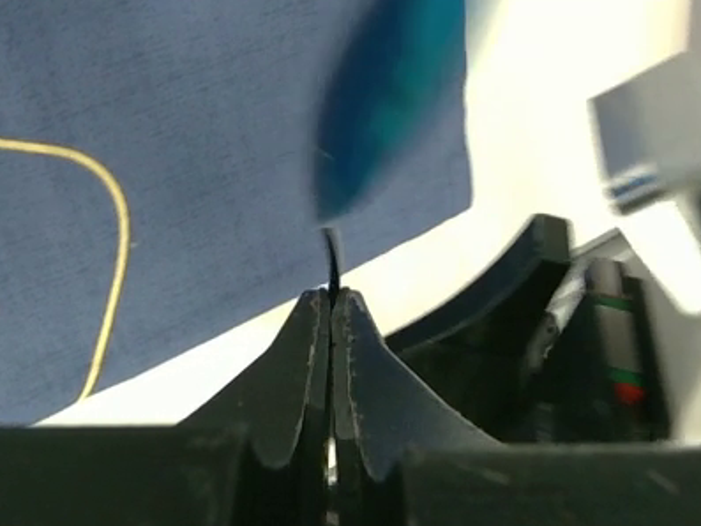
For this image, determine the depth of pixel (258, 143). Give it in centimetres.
I'd say 36.1 cm.
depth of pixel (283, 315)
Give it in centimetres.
The camera is 41.5 cm from pixel (283, 315).
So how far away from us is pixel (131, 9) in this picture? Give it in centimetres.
Roughly 29.8 cm from the viewpoint.
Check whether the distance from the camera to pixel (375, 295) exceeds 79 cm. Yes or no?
no
